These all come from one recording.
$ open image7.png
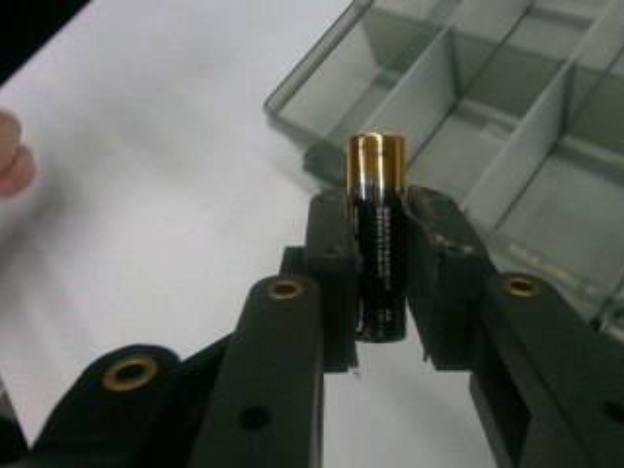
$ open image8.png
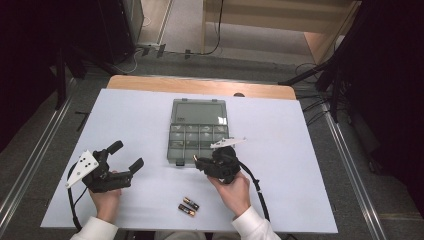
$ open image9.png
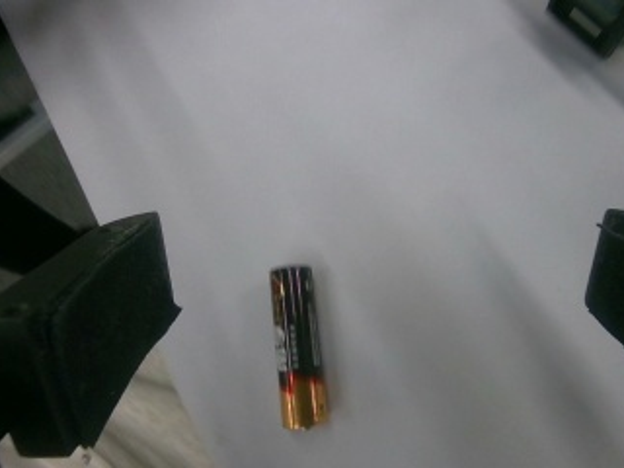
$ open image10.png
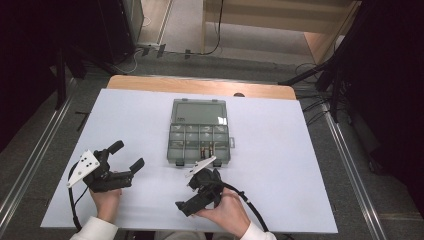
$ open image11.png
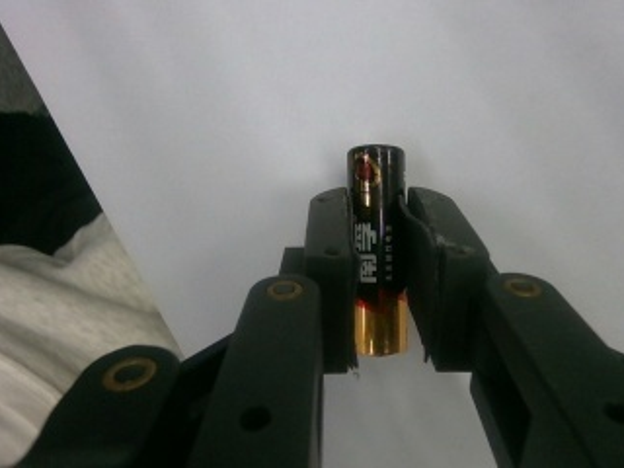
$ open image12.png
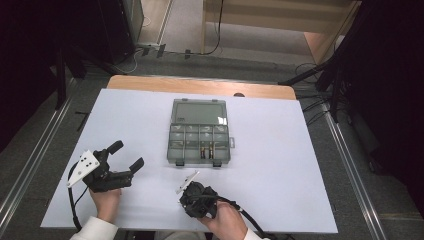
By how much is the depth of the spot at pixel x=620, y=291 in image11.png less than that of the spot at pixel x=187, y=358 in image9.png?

2.0 inches

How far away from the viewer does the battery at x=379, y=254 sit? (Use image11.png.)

Approximately 3.8 inches

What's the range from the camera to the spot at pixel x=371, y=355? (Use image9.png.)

Approximately 5.3 inches

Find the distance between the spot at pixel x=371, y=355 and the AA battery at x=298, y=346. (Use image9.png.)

Approximately 0.9 inches

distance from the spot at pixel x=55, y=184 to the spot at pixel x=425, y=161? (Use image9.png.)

Approximately 39.3 inches

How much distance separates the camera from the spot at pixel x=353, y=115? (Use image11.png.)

Approximately 4.6 inches

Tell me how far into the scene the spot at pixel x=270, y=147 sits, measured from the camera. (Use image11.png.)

Approximately 4.7 inches

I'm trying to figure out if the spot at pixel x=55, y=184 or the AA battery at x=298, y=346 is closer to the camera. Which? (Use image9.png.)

The AA battery at x=298, y=346

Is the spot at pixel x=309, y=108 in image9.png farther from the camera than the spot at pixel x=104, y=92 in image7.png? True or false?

False

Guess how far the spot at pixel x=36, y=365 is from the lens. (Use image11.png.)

Approximately 9.0 inches

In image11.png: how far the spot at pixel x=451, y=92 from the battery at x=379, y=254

Approximately 2.1 inches

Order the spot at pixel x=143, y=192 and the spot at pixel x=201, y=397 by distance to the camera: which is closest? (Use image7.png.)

The spot at pixel x=201, y=397

